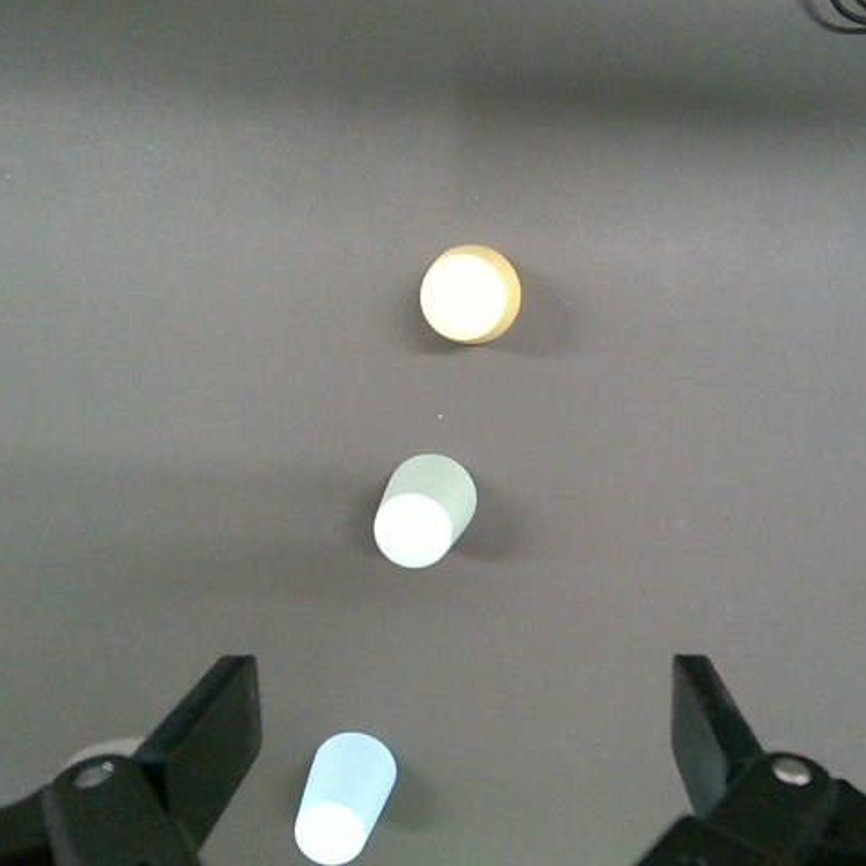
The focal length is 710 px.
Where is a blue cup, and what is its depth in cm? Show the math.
Position in the image: (342, 797)
Endpoints: (306, 783), (380, 815)
Size in the image = sqrt((380 - 306)**2 + (815 - 783)**2) = 81 px
Physical size ~ 6.7 cm
Depth = focal length * physical size / size in the image = 710 * 6.7 / 81 = 58.7 cm
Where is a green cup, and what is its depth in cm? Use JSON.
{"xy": [421, 510], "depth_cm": 48.9}
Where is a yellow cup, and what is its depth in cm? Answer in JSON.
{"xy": [472, 293], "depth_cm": 46.8}
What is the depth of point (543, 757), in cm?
63.1
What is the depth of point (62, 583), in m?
0.616
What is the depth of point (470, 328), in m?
0.476
